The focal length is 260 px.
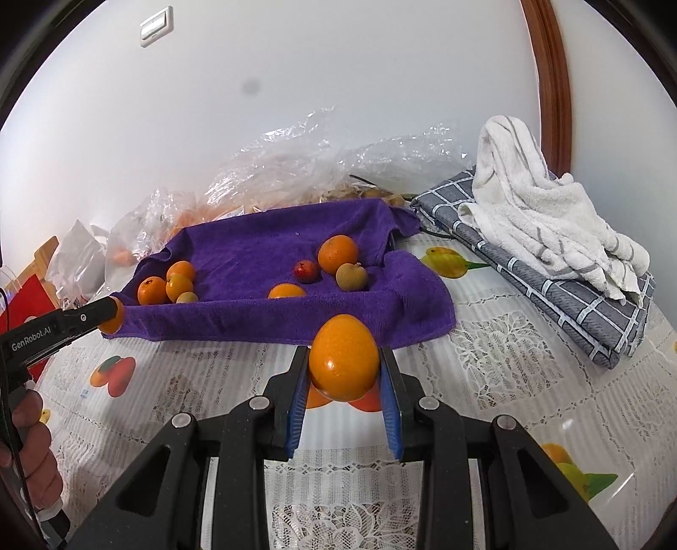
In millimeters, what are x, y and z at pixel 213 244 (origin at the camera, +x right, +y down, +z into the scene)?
(-204, -68, 367)

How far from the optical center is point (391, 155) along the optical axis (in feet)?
1.05

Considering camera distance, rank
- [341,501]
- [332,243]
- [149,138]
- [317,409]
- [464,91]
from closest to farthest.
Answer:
[341,501], [317,409], [332,243], [464,91], [149,138]

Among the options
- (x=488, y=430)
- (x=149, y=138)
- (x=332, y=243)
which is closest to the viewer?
(x=488, y=430)

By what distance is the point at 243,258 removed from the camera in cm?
31.8

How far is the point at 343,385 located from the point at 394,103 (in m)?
0.46

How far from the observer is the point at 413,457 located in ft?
0.21

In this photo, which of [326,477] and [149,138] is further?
[149,138]

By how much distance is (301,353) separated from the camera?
10.9cm

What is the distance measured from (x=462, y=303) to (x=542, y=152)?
1.589ft

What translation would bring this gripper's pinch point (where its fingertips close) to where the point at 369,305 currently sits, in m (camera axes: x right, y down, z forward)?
(0.016, -0.024, 0.049)

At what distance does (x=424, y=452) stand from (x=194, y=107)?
58.7 centimetres

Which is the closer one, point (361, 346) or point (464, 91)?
point (361, 346)

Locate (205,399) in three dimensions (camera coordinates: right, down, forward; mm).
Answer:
(-104, 84, 163)

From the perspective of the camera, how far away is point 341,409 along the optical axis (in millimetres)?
151

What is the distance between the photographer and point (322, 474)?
0.12 metres

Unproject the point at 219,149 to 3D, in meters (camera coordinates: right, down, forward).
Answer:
(-0.240, -0.268, 0.410)

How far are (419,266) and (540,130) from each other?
51.7cm

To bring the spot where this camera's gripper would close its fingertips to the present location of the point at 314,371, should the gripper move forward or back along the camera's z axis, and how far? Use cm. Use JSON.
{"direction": "back", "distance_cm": 2.6}

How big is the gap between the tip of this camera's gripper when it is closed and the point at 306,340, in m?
0.07

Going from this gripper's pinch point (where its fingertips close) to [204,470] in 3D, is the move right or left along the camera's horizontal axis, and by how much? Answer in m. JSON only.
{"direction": "left", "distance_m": 0.044}

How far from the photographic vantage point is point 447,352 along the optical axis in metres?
0.17

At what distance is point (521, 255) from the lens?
0.20 meters

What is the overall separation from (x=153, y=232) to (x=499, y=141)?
544mm

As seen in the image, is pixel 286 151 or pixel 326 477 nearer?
pixel 326 477

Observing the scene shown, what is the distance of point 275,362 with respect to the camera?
0.615 feet

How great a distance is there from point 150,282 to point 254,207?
195mm
